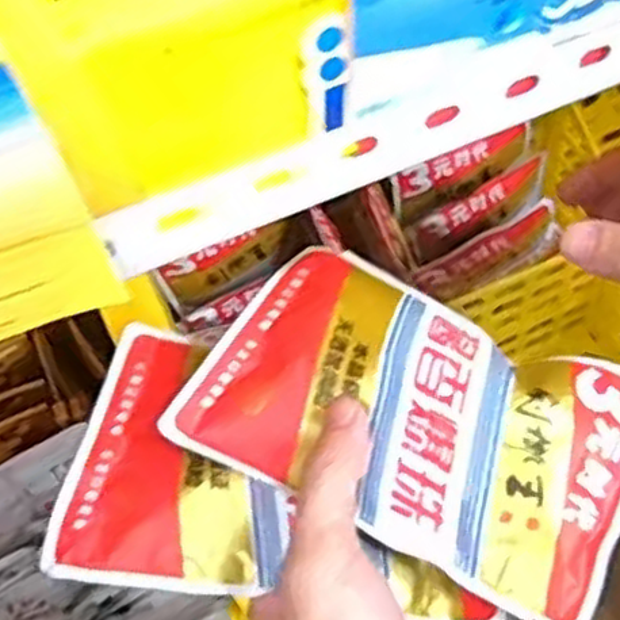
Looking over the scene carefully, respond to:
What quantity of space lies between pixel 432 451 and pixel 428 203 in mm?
316

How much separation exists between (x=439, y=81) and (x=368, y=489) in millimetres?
140

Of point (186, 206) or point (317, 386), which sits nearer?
point (186, 206)

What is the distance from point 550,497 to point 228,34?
0.591ft

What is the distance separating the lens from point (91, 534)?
12.81 inches

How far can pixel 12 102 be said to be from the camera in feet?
0.61

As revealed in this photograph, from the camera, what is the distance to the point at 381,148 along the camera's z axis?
24.3 centimetres

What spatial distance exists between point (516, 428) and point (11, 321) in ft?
0.52

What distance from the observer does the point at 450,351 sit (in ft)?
1.04

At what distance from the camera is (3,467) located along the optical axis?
53.6 cm

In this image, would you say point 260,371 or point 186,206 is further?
point 260,371

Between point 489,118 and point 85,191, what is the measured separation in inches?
4.32

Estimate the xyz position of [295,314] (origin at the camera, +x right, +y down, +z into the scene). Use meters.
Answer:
(-0.004, 0.002, 0.345)

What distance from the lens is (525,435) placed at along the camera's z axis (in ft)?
0.98

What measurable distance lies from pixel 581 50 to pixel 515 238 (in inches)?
11.70

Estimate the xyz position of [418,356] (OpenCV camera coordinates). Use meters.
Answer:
(0.039, 0.016, 0.319)

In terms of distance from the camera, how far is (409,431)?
0.31 m

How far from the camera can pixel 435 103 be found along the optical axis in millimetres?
242

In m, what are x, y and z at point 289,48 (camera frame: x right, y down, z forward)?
(-0.004, -0.058, 0.206)

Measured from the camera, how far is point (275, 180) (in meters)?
0.24
